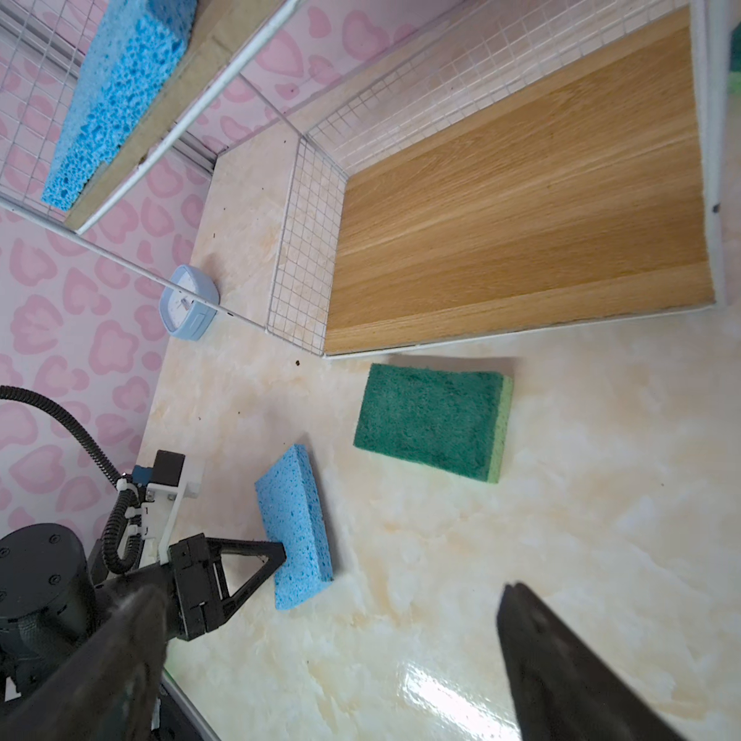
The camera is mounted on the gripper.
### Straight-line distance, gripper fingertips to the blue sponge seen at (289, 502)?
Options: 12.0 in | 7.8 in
12.0 in

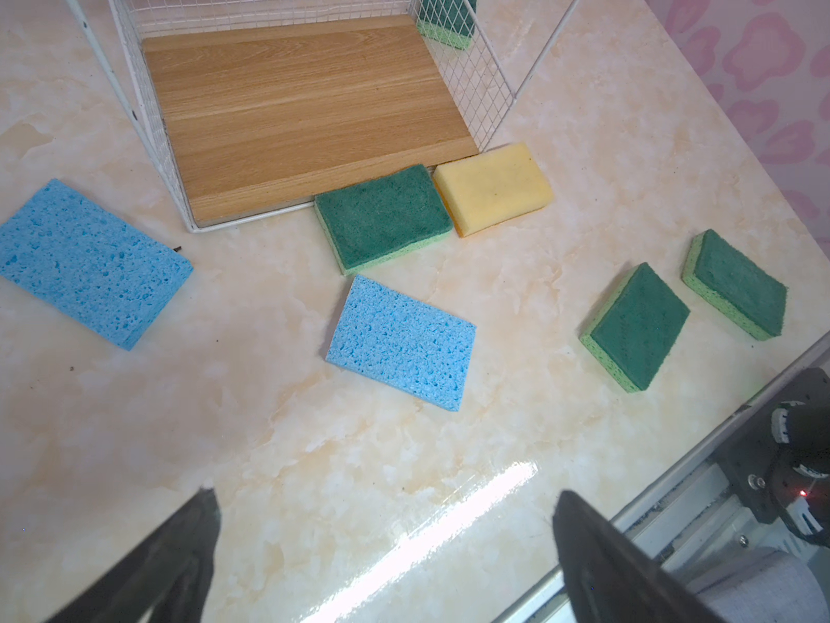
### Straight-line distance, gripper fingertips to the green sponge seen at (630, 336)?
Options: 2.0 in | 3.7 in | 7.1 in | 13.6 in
13.6 in

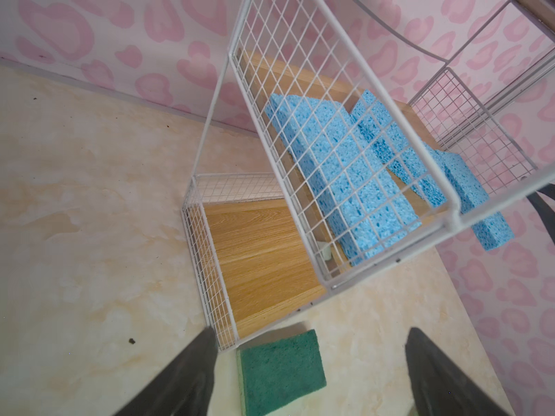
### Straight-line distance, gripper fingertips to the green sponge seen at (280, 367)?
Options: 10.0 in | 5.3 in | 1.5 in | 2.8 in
10.0 in

